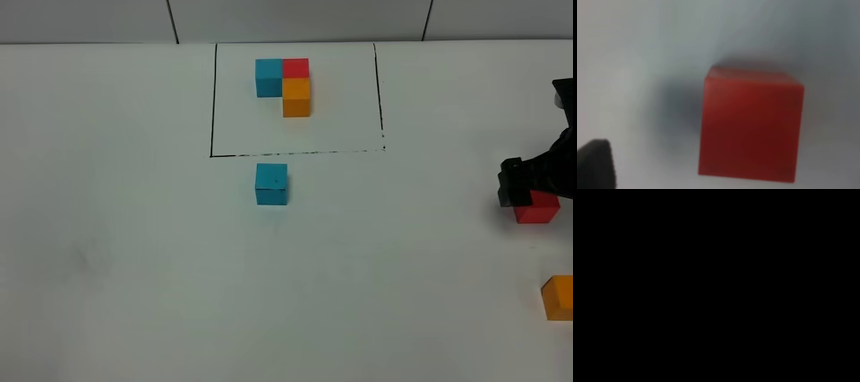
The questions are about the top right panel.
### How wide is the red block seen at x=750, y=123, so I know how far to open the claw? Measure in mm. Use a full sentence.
The red block seen at x=750, y=123 is roughly 41 mm across.

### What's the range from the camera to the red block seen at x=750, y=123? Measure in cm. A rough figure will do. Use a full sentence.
The red block seen at x=750, y=123 sits 13 cm from the camera.

